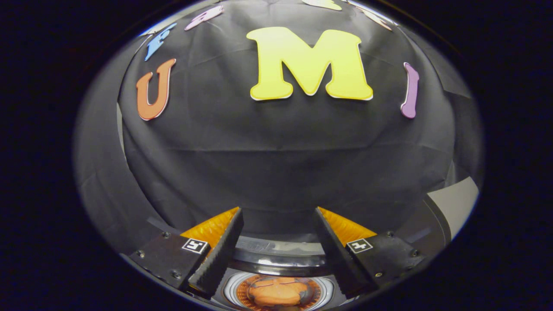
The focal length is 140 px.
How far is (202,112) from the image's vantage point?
0.366 meters

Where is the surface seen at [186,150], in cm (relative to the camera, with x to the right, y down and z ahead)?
(-33.7, -4.4, 43.1)

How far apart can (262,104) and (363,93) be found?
287 millimetres

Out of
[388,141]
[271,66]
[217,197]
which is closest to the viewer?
[271,66]

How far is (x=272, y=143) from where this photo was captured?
0.401 metres

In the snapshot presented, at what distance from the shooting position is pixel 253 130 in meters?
0.385

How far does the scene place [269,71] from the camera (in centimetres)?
29.0

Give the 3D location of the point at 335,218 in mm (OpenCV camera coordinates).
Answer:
(55, 65, 123)

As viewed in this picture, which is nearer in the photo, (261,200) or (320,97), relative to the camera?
(320,97)

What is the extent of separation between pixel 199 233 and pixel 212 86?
16.40 inches

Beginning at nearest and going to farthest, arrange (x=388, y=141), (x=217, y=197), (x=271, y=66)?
(x=271, y=66), (x=388, y=141), (x=217, y=197)

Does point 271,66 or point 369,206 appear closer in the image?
point 271,66

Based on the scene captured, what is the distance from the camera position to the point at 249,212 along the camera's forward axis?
51.6 cm

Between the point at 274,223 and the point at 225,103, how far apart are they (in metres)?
0.523

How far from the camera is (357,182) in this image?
17.53 inches

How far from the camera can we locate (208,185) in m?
0.488

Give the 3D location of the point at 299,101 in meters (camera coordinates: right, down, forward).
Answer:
(0.050, -0.178, 0.335)

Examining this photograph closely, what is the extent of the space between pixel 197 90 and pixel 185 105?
0.072 m

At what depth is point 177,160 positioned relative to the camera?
1.491 feet

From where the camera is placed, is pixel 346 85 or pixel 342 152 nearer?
pixel 346 85

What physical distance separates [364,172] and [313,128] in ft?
0.856

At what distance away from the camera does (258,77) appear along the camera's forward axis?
30.4 cm

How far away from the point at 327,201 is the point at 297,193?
4.66 inches
